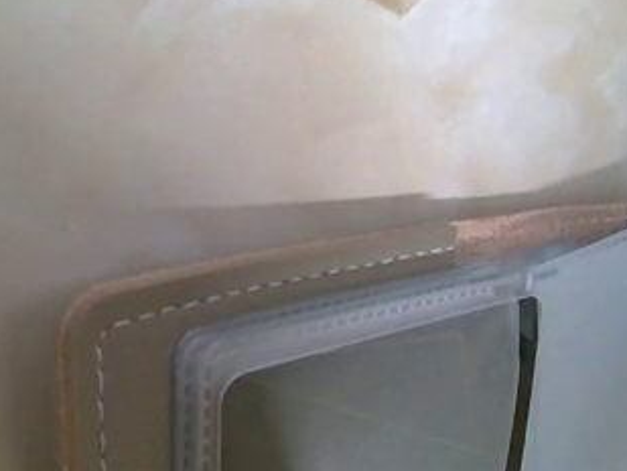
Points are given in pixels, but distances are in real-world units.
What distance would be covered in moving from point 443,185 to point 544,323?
2.8 centimetres

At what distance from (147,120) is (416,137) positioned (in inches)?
1.57

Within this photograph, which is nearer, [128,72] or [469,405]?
[128,72]

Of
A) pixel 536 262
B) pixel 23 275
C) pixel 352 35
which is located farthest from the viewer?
pixel 536 262

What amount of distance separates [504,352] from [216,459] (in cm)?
4.9

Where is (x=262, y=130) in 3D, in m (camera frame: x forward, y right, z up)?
(0.092, -0.006, 0.012)

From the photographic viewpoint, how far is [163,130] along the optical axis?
0.08 m

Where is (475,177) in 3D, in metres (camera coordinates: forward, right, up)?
(0.117, 0.022, 0.008)

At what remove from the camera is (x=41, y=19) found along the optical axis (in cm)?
7.3

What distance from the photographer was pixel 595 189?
13.7 cm

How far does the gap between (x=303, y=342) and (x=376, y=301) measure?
1.2cm

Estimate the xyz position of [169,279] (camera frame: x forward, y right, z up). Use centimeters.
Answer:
(8.2, -1.5, -0.5)

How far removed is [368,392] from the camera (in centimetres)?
10.1

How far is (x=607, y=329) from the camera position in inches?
5.28

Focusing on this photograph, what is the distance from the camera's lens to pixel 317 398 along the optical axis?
95mm

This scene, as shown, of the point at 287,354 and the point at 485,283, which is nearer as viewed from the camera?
the point at 287,354

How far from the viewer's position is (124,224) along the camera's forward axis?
0.270 ft

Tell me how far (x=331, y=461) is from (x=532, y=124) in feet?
0.19

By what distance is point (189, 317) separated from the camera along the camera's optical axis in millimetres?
84

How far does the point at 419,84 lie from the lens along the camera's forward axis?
0.11 m

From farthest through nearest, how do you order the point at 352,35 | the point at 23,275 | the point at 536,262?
the point at 536,262, the point at 352,35, the point at 23,275

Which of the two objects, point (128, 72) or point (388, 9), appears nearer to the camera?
point (128, 72)
